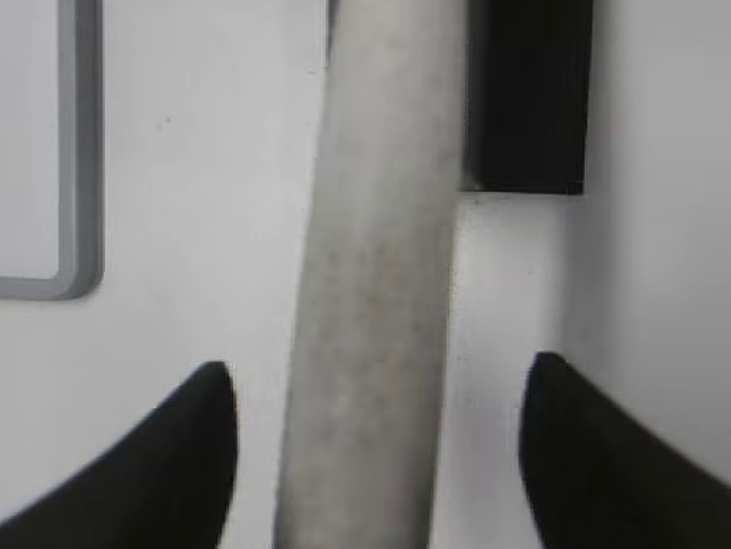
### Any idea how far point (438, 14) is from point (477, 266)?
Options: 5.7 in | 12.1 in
5.7 in

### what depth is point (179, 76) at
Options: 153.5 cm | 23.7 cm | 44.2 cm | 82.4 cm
23.7 cm

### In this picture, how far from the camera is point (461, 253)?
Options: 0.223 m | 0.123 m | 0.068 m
0.223 m

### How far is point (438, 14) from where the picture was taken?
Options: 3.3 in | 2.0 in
3.3 in

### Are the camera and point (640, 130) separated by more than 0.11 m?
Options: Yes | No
Yes

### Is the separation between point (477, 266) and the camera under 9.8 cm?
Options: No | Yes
No

